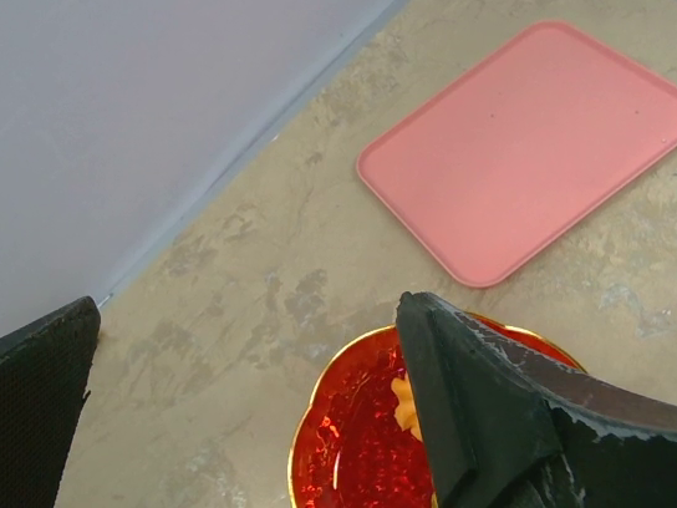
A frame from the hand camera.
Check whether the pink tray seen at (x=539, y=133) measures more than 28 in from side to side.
No.
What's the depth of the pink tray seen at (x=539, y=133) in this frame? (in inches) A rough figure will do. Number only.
23
